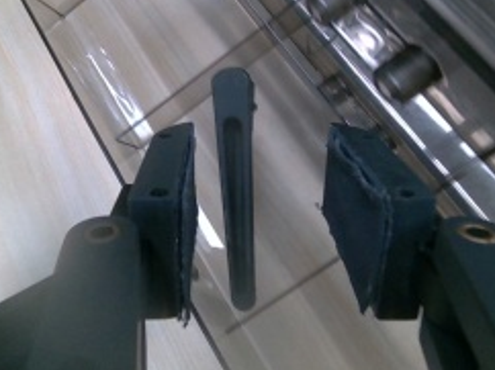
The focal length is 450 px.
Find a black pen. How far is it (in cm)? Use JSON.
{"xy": [236, 185], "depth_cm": 13.3}
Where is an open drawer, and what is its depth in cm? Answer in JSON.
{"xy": [97, 50], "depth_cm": 22.0}
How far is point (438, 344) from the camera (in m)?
0.061
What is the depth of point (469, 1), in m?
0.079
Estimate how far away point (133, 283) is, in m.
0.061
